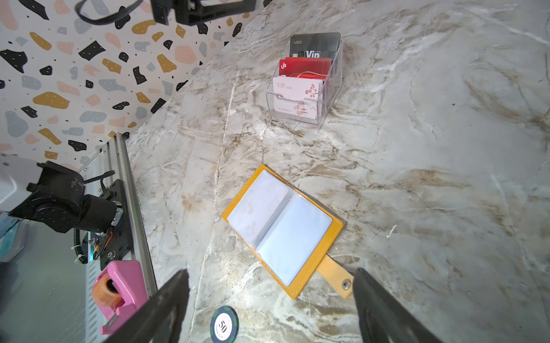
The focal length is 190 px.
(1) To avoid the card holder at 289,230, does the gripper go right or left?
Solution: Left
(2) Measured from the camera's view, what's the offset of the pink VIP card at 298,89 from the card holder at 289,230 in left/right, up/down and forward/back? Use cm.
Solution: Right: 2.2 cm, then up: 19.8 cm, then forward: 6.1 cm
(3) In the wrist camera's frame, what's the left/right, up/down and forward/back translation from the card holder at 289,230 to the black Vip card at 318,45? Use cm.
Solution: Right: 5.2 cm, then up: 26.3 cm, then forward: 5.7 cm
(4) If the red card at 295,67 is your reference, is the card holder at 289,230 up or down in this image?
Solution: Down
(5) Which lateral side of the fingertips, as seen in the photo, is the red card at 295,67 on?
Solution: Right
